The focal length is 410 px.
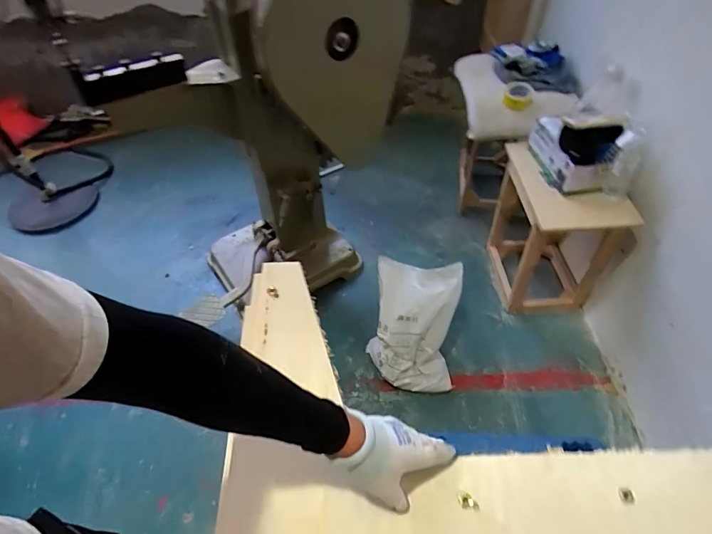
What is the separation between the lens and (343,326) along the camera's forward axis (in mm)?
1580

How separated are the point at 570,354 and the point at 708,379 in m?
0.404

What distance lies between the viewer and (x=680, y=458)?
20.39 inches

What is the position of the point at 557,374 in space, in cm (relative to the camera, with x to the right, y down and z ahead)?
(70.4, 37.8, 142.0)

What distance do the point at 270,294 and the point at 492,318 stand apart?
1083mm

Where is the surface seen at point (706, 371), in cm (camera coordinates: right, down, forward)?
(96.8, 28.8, 112.0)

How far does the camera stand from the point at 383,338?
1412mm

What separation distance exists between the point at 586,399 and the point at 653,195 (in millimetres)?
683

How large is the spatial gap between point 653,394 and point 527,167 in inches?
31.84

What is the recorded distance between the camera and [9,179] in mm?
2243

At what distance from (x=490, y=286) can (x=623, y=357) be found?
509 mm

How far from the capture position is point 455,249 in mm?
1850

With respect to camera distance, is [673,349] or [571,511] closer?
[571,511]

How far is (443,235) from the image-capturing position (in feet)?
6.234

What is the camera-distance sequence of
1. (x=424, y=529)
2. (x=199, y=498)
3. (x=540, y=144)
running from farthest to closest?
(x=540, y=144) → (x=199, y=498) → (x=424, y=529)

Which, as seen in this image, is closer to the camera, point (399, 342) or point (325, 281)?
point (399, 342)

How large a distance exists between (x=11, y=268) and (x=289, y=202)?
1.186m

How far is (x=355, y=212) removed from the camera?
74.95 inches

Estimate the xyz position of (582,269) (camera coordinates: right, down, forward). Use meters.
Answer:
(0.832, 0.009, 1.494)

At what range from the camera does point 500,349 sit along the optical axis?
1.476 m

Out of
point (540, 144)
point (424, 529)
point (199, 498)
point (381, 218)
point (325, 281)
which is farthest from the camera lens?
point (381, 218)

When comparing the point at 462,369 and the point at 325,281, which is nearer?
the point at 462,369

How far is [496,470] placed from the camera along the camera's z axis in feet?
1.737
